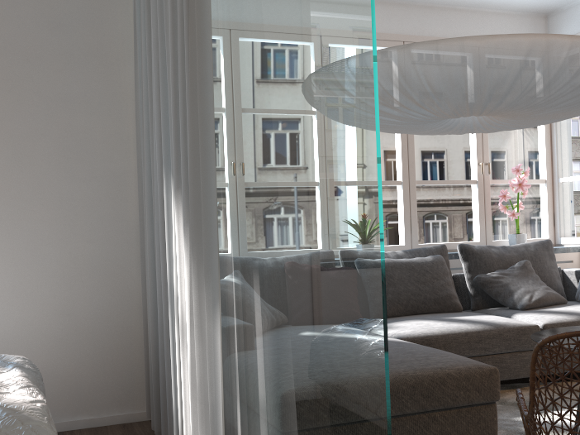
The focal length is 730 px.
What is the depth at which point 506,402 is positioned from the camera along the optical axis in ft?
13.0

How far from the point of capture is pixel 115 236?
13.3ft

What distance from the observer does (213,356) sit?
2392 mm

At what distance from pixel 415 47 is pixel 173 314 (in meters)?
1.43

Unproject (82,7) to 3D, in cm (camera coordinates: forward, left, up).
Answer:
(405, 111, 113)

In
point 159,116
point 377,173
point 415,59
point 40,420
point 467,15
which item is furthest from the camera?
point 467,15

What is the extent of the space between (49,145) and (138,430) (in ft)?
5.15

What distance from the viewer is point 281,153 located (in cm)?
199

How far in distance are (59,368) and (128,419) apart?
46cm

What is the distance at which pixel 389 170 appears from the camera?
180ft

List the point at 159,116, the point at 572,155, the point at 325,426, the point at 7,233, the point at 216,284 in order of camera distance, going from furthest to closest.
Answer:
1. the point at 572,155
2. the point at 7,233
3. the point at 159,116
4. the point at 216,284
5. the point at 325,426

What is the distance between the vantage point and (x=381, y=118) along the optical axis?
3.06 meters

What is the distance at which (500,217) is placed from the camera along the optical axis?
52580 mm

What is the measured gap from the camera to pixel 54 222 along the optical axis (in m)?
3.96

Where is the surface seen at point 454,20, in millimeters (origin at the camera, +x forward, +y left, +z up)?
(5880, -1326, 1592)

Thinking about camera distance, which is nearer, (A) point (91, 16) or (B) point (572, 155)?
(A) point (91, 16)

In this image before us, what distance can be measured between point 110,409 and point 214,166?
6.95ft

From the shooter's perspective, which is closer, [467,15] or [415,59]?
[415,59]

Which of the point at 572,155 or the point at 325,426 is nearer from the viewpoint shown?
the point at 325,426

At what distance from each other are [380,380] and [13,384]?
1565 millimetres

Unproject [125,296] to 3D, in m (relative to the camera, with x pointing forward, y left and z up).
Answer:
(4.06, 0.90, -0.43)

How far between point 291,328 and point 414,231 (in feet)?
12.7

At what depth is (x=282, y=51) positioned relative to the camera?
6.39 feet
